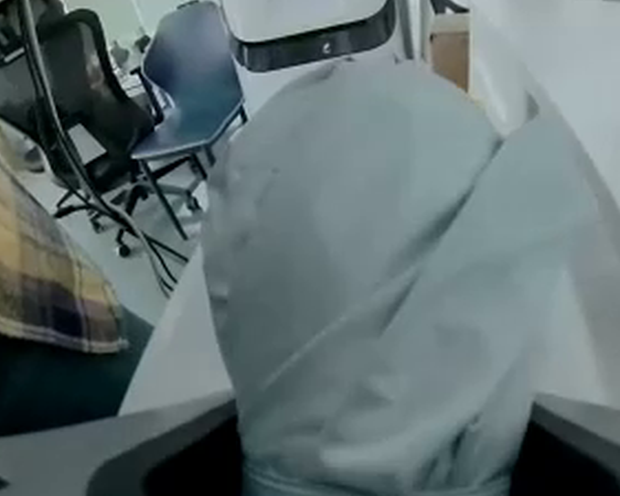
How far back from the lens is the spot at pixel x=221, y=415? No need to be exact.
0.09m
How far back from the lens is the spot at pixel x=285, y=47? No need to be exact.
0.91m
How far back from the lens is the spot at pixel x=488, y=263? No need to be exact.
0.07m
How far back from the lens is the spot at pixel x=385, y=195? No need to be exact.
0.07m
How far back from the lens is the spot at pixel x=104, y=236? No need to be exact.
1.81m
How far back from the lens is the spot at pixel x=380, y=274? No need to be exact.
0.07m
